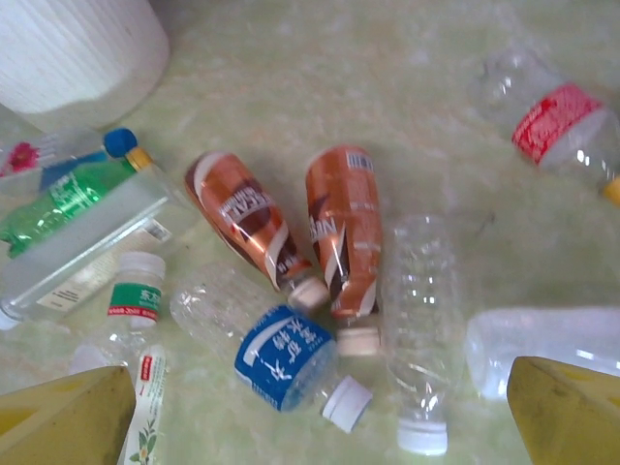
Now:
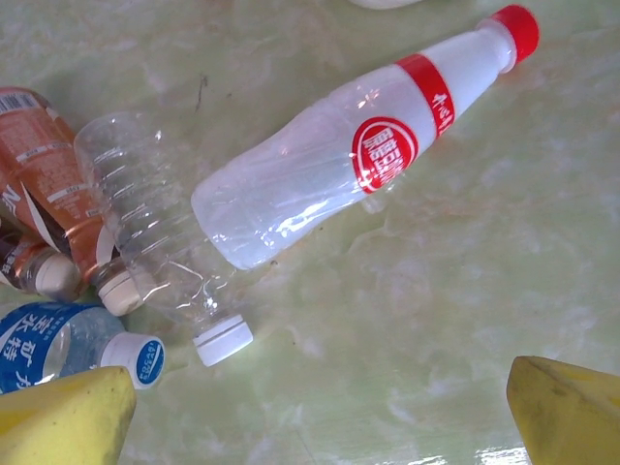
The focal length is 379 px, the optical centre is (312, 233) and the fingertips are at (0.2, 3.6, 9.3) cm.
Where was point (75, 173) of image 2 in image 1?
[377, 236]
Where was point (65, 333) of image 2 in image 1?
[320, 353]
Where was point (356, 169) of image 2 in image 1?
out of view
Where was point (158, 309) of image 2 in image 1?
[395, 380]
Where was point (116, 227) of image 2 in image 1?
[395, 298]
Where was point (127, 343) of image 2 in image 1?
[357, 390]
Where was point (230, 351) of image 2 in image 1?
[423, 449]
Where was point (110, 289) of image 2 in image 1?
[355, 335]
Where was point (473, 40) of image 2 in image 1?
out of view
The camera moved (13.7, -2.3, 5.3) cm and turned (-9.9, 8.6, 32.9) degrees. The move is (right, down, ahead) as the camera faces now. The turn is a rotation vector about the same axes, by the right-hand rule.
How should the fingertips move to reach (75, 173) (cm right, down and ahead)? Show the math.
In image 1: (377, 236)
Lens distortion: small
Corrected for the turn = (377, 236) rotated by (9.9, -8.6, -32.9) degrees = (296, 153)
Shift in x = 296 − 75 = 221 px
Pixels from centre = 296 − 312 = -16 px
Depth = (focal length × move right − pixels from centre × move ahead) / shift = (379 × 13.7 − (-16) × 5.3) / 221 = (5192.3 − (-84.8)) / 221 = 5277.1 / 221 = 23.9 cm
Right of the camera ≈ -15.2 cm
Down from the camera ≈ -3.8 cm
From the fingertips = (right, down, depth) − fingertips = (-15.2, -3.8, 23.9) − (0.2, 3.6, 9.3) = (-15.4, -7.4, 14.6) cm
Between the fingers? no
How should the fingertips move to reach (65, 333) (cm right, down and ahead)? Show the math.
In image 1: (320, 353)
Lens distortion: small
Corrected for the turn = (320, 353) rotated by (9.9, -8.6, -32.9) degrees = (310, 280)
Shift in x = 310 − 65 = 245 px
Pixels from centre = 310 − 312 = -2 px
Depth = (focal length × move right − pixels from centre × move ahead) / shift = (379 × 13.7 − (-2) × 5.3) / 245 = (5192.3 − (-10.6)) / 245 = 5202.9 / 245 = 21.2 cm
Right of the camera ≈ -14.1 cm
Down from the camera ≈ 5.7 cm
From the fingertips = (right, down, depth) − fingertips = (-14.1, 5.7, 21.2) − (0.2, 3.6, 9.3) = (-14.3, 2.1, 11.9) cm
Between the fingers? no
